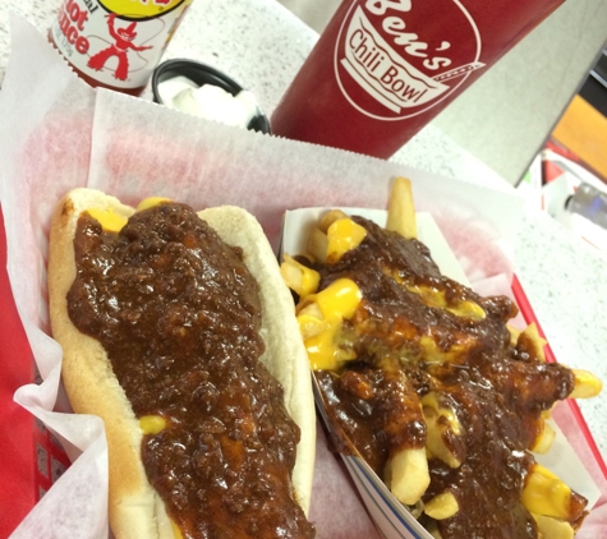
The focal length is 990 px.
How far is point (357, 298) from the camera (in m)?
0.41
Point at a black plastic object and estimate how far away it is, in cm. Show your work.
Pixel: (202, 79)
Edge pixels: (160, 64), (268, 120)
Apparent size = √((268 - 160)² + (120 - 64)²) = 122 px
Physical size ≈ 5.7 cm
Distance = focal length × physical size / apparent size = 990 × 5.7 / 122 = 46.3 cm
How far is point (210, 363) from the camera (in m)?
0.35
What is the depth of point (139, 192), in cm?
42.0
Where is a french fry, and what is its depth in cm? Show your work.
Pixel: (548, 494)
Edge pixels: (527, 477), (576, 517)
Apparent size = √((576 - 527)² + (517 - 477)²) = 63 px
Physical size ≈ 2.6 cm
Distance = focal length × physical size / apparent size = 990 × 2.6 / 63 = 40.9 cm
